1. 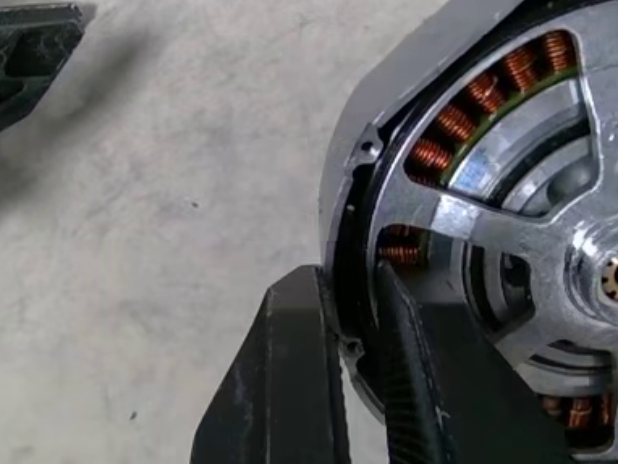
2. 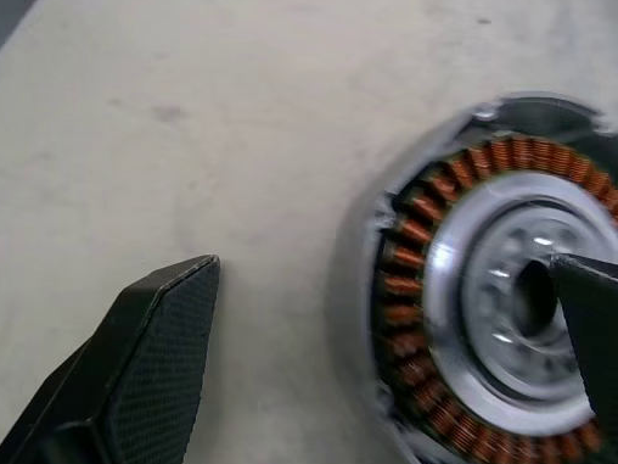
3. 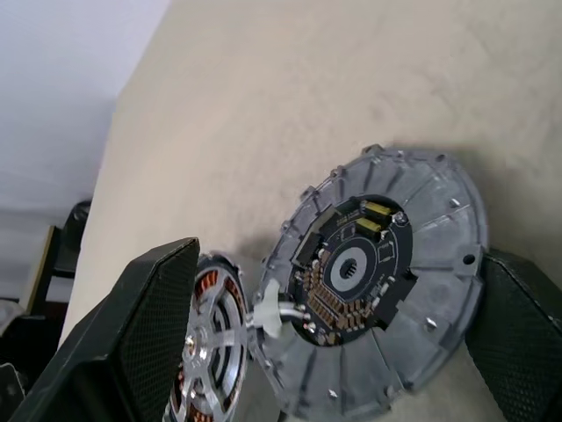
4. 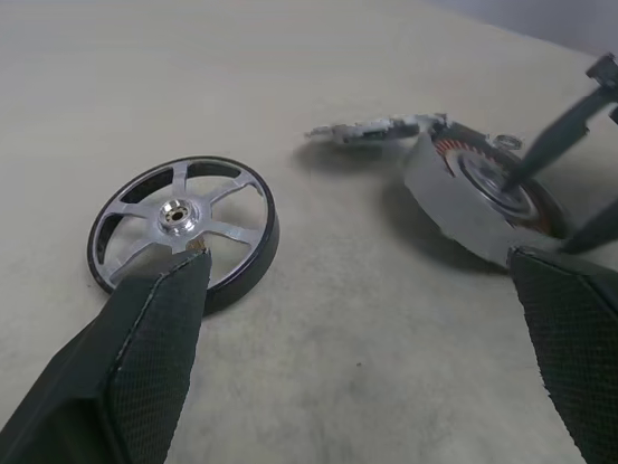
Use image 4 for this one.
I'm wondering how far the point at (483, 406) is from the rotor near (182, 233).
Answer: roughly 136 mm
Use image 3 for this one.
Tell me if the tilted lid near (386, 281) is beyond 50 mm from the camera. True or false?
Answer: true
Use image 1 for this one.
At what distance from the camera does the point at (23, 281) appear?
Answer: roughly 228 mm
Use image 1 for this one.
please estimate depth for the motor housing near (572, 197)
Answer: roughly 91 mm
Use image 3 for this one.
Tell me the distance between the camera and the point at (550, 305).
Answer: roughly 64 mm
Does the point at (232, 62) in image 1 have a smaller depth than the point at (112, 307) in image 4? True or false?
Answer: false
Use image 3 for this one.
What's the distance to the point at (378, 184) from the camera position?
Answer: roughly 118 mm
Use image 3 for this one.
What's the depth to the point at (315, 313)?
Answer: roughly 123 mm
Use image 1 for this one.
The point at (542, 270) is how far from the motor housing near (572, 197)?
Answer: roughly 11 mm
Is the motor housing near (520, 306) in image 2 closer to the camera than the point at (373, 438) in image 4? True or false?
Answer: true
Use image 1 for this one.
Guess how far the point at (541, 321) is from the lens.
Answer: roughly 94 mm
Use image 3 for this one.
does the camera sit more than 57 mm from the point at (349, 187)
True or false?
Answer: true
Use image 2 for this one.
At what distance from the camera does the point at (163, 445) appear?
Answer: roughly 71 mm
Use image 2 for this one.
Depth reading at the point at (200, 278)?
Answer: roughly 88 mm
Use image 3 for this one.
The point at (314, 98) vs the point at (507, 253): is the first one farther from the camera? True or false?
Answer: true
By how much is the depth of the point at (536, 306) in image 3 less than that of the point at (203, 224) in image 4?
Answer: 126 mm
